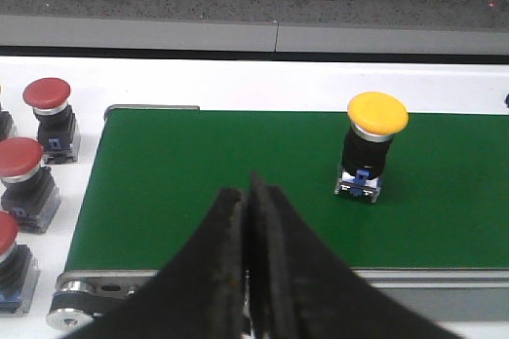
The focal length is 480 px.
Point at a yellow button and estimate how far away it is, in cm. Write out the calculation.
Location: (375, 112)
Endpoints: (348, 113), (407, 113)
Apparent size = 407 − 348 = 59 px
Real size ≈ 3.7 cm
Depth = focal length × real size ÷ apparent size = 480 × 3.7 ÷ 59 = 30.1 cm
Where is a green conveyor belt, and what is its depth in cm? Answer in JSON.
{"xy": [466, 202], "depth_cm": 35.0}
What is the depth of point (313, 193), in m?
0.348
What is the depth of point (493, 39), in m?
0.591
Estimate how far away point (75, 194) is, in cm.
42.5
